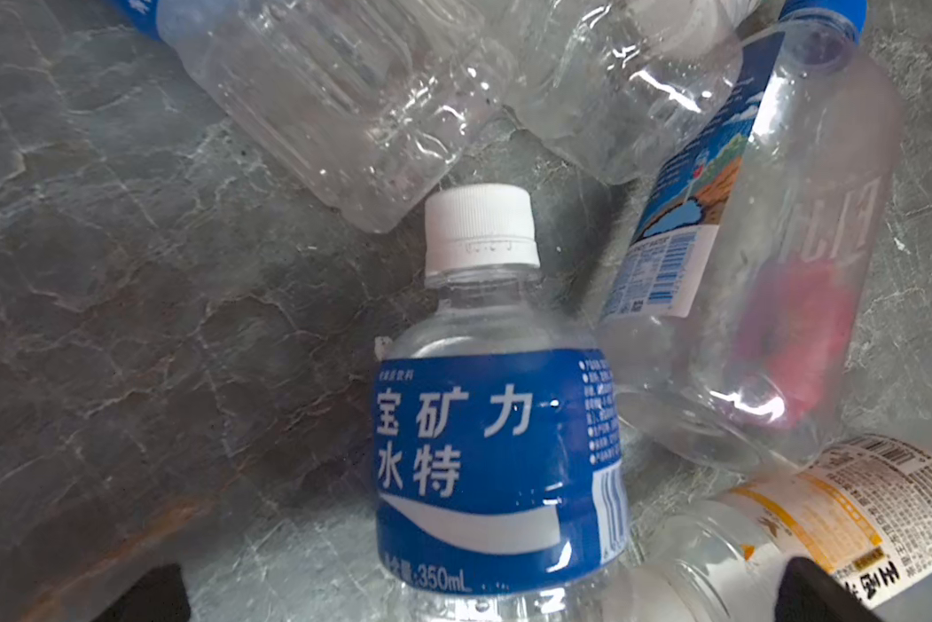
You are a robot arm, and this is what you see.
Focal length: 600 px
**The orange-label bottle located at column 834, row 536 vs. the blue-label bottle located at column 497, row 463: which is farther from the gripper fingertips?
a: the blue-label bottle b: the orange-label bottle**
b

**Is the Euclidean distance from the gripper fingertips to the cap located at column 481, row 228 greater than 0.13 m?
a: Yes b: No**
b

